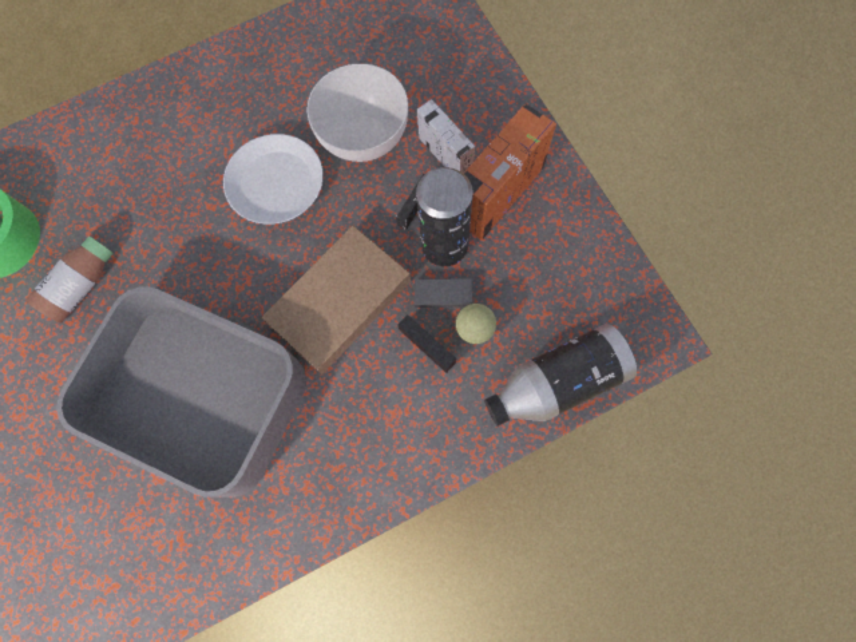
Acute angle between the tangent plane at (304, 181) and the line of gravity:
89 degrees
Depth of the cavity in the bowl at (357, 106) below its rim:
2.2 in
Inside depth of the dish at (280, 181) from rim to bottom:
0.6 in
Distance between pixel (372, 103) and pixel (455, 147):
5.5 in
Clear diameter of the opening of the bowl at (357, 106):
4.3 in
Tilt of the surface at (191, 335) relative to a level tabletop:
0 degrees
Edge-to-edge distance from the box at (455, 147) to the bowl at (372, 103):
0.4 in
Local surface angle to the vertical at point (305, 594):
90 degrees
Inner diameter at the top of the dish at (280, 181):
4.4 in
